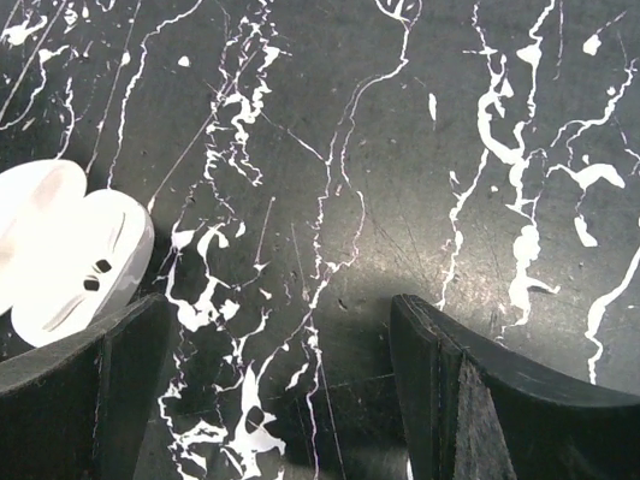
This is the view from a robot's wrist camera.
- closer one? pixel [190, 146] / pixel [120, 401]
- Pixel [120, 401].
- Compute the depth of pixel [600, 267] in camera coordinates.
- About 16.3 centimetres.
- How far is pixel [582, 31] from me, looking through this camera?
- About 17.4 centimetres.
- How far off is pixel [492, 324] from whoever took this picture?
- About 16.5 centimetres.
- Estimate the camera's range to pixel [218, 304].
- About 17.9 centimetres.
- Estimate the distance that separates pixel [404, 460] and pixel [218, 304].
- About 8.7 centimetres.
